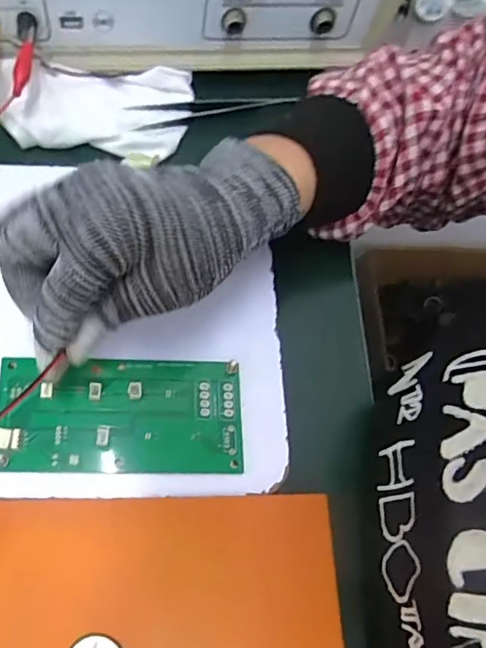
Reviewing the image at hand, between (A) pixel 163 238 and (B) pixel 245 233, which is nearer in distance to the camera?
(A) pixel 163 238

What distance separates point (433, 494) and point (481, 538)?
0.086 feet

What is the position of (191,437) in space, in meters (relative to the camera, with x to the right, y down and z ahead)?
(-0.029, 0.064, 0.273)

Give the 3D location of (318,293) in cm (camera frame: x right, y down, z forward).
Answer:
(5.2, -1.8, 40.2)

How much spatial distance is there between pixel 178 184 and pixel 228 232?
0.100 feet

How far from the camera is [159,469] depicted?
26.3 cm

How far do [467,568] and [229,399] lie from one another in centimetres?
13.8

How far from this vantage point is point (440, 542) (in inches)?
8.61

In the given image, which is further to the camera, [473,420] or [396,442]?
[396,442]

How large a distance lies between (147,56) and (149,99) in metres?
0.026

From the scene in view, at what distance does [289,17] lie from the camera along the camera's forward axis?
382mm

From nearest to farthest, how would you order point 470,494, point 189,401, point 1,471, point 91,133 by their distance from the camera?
point 470,494
point 1,471
point 189,401
point 91,133

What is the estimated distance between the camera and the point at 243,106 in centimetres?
38.9

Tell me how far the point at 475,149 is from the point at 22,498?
1.025ft

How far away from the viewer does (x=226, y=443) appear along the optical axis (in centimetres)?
27.5

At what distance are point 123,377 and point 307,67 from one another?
26.3cm

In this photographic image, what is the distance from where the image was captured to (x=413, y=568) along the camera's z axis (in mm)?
226

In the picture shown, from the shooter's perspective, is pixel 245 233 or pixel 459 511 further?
pixel 245 233

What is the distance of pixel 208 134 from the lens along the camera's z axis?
379 mm

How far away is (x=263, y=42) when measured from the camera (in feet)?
1.287

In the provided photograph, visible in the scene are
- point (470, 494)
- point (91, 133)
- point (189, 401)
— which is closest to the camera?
point (470, 494)

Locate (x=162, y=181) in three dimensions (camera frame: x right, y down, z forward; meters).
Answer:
(-0.037, -0.060, 0.233)

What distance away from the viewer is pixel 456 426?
0.775ft
